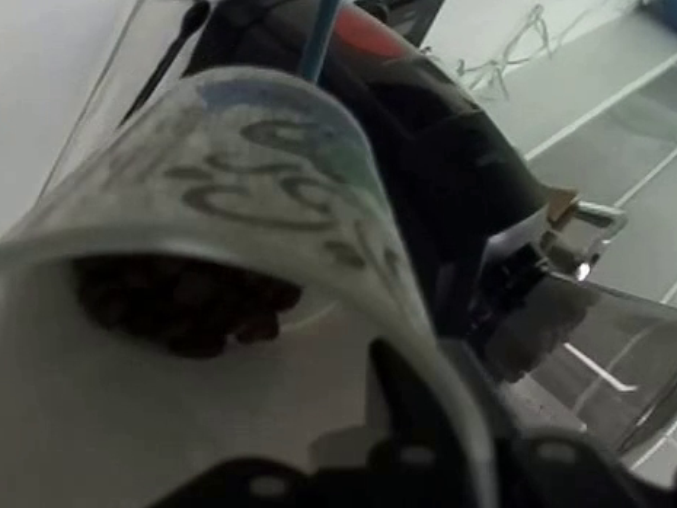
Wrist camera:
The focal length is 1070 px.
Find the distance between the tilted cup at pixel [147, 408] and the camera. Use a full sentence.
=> The tilted cup at pixel [147, 408] sits 20.8 cm from the camera.
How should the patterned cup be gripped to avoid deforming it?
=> Gently, with light, even pressure
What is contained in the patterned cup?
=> Small dark pieces
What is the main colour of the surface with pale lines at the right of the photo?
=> Grey
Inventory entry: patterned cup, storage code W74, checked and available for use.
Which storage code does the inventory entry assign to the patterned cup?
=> The storage code assigned to the patterned cup is W74.
